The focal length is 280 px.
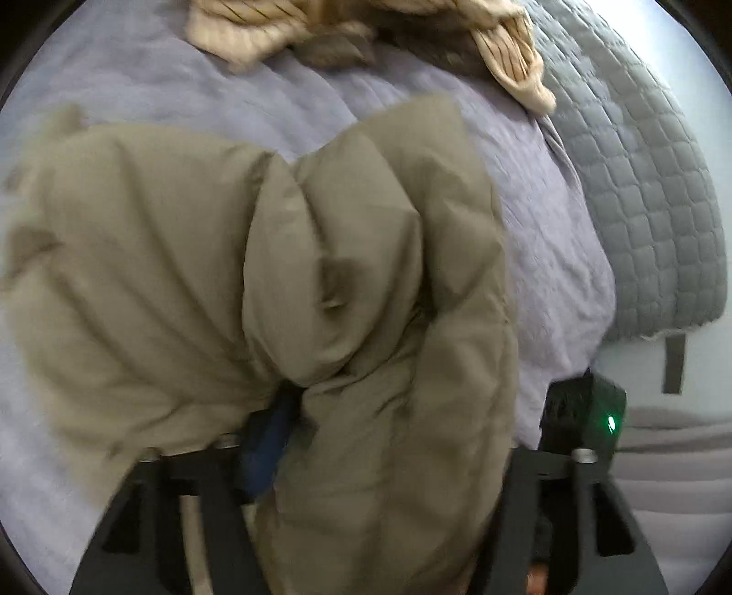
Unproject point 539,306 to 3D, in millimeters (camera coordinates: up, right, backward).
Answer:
(4, 239, -338)

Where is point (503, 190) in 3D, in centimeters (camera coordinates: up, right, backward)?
(16.6, 19.0, -33.6)

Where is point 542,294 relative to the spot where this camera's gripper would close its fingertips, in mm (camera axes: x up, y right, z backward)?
(56, 248, -211)

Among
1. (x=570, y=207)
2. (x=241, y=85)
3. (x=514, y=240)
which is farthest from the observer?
(x=570, y=207)

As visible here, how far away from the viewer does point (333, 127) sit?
0.283 m

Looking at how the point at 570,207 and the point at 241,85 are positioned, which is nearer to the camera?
the point at 241,85

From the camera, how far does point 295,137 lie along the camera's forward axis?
0.262 meters

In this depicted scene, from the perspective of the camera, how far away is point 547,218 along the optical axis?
1.237 feet

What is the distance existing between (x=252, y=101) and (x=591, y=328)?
67.6 centimetres

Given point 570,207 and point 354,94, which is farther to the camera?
point 570,207

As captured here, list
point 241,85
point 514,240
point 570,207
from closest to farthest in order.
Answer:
point 241,85 < point 514,240 < point 570,207

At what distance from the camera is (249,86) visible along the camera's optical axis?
235mm

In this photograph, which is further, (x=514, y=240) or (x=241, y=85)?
(x=514, y=240)

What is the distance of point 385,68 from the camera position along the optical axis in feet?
1.046

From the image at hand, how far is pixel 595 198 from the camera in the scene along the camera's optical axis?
48.7cm

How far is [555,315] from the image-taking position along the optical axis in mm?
357

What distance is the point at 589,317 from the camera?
1.414ft

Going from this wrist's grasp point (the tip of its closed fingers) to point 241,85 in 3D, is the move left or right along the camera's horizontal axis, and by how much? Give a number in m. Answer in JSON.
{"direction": "left", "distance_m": 0.145}

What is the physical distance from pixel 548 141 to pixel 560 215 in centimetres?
21.5

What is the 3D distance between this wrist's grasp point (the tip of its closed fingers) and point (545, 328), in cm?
32.8

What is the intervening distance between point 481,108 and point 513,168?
0.122m

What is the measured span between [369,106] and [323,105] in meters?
0.070

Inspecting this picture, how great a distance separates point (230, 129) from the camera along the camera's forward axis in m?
0.225

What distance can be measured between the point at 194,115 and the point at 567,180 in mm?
697

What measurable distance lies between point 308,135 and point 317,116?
3.5cm

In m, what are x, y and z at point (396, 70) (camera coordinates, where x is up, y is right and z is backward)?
(0.375, 0.047, -0.324)
